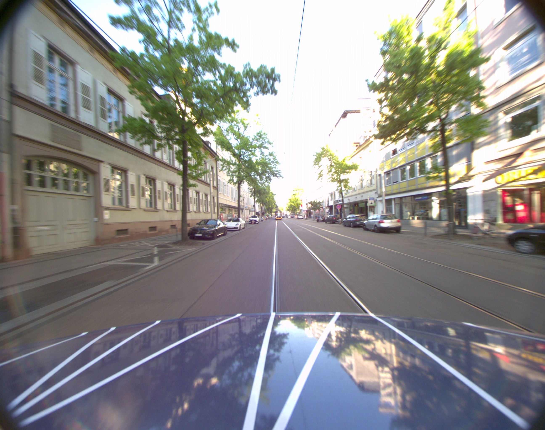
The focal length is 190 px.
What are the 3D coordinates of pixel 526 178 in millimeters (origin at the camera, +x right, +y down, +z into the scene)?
(13593, -2067, 10279)

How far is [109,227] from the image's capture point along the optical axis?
10.7m

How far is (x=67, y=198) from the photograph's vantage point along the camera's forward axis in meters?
9.02

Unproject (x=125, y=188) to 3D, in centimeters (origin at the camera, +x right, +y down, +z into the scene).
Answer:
(-939, -181, 1213)

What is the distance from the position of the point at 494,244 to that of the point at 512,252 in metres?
1.63

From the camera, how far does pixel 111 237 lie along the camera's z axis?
10910mm

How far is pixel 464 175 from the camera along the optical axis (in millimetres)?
13676

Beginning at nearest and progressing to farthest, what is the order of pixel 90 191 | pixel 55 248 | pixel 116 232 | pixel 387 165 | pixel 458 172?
pixel 55 248, pixel 90 191, pixel 116 232, pixel 458 172, pixel 387 165

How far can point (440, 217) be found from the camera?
1687 cm

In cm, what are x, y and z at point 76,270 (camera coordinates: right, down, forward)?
(-661, 177, 641)

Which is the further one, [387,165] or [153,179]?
[387,165]

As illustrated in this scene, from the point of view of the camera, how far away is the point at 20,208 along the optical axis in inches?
280

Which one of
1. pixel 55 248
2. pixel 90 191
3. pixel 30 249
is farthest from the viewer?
pixel 90 191

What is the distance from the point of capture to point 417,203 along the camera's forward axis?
863 inches

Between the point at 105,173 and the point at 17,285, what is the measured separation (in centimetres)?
754

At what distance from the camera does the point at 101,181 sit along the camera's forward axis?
407 inches

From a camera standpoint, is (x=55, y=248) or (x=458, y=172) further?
(x=458, y=172)

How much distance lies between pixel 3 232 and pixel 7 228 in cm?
24

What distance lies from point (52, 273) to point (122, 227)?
20.1 feet

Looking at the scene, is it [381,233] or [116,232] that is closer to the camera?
[116,232]

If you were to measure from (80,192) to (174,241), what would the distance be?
5.42 meters

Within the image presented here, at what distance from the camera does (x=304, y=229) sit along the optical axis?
804 inches

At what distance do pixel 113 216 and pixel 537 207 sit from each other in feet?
83.8
